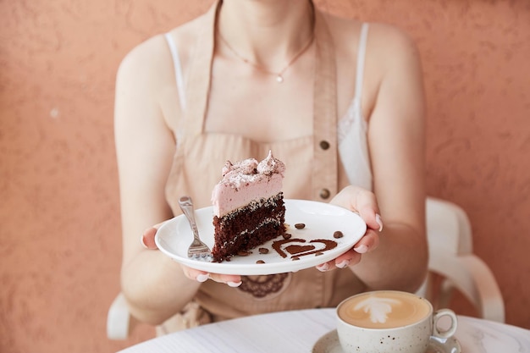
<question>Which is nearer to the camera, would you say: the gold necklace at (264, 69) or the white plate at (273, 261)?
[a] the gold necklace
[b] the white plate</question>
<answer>[b]</answer>
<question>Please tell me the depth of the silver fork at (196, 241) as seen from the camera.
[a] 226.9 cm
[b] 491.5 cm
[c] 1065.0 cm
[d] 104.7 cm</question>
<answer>[d]</answer>
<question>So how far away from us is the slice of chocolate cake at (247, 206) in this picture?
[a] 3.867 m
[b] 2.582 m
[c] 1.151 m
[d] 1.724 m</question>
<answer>[c]</answer>
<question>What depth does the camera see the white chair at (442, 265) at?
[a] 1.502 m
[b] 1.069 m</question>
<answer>[a]</answer>
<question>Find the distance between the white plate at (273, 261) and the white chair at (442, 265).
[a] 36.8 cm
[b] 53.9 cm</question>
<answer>[b]</answer>
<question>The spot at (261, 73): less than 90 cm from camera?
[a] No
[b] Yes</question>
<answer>[a]</answer>
